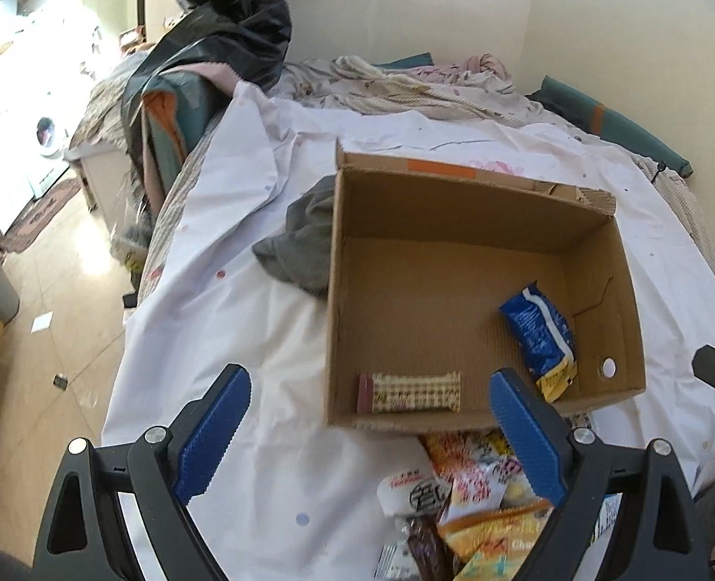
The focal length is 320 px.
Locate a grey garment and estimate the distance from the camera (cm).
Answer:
(300,240), 34.0 cm

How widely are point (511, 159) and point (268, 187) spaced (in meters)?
0.521

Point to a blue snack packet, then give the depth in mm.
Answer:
[538, 330], 270 mm

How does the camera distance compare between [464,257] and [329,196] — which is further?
[329,196]

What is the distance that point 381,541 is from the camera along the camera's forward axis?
0.584ft

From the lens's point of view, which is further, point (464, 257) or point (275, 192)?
point (275, 192)

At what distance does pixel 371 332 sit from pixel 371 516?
161mm

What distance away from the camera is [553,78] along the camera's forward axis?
1125mm

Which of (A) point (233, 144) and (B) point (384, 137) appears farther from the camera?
(B) point (384, 137)

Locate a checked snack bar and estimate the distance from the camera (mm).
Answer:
(411, 391), 258 mm

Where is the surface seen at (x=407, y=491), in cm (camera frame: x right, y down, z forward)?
(3.7, 15.5, 20.5)

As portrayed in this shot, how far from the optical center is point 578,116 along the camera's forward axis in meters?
0.986

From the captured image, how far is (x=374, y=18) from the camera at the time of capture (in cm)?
112.8

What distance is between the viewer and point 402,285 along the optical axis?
0.301m

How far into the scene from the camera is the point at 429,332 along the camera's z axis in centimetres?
28.7

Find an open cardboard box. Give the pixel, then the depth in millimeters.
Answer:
[597, 272], 263 millimeters

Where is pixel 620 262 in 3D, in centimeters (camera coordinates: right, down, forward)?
(25.4, -2.5, 22.7)

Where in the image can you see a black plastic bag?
(224, 31)

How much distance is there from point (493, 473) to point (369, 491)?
0.308ft

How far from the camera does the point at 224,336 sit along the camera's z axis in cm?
28.8

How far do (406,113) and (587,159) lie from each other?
0.516 meters

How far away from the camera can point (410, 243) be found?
316 mm
